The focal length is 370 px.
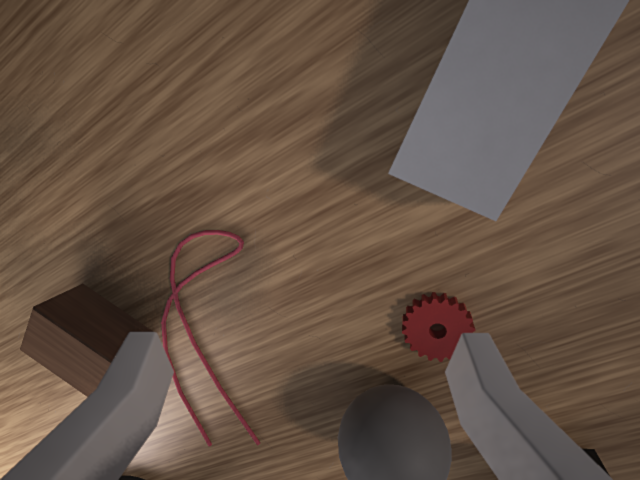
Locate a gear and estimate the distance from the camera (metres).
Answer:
(434, 314), 0.222 metres

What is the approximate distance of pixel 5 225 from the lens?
29.3 cm

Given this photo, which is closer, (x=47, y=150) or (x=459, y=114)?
(x=459, y=114)

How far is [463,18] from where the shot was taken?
148 mm

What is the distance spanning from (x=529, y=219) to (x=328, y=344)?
14.6cm

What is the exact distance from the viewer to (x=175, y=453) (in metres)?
0.320

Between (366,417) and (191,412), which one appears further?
(191,412)

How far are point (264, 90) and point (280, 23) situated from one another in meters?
0.036

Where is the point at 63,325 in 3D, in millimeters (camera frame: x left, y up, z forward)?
(173, -58, 252)

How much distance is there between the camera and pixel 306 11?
0.202 meters

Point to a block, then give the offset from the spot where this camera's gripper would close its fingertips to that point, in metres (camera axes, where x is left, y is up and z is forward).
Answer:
[500,96], offset (-0.076, 0.094, 0.034)

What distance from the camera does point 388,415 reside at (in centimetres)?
20.6

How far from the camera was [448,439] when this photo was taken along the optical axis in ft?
0.694

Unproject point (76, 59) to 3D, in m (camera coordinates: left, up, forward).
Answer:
(0.156, 0.116, 0.240)

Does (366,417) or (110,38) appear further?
(110,38)

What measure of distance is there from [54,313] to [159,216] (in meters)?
0.097

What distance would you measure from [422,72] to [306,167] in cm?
8.2

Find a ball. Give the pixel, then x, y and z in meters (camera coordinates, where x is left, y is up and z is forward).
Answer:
(393,437), at (-0.039, -0.105, 0.198)

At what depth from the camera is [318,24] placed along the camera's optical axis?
202 mm

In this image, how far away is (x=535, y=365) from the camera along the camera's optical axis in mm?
227
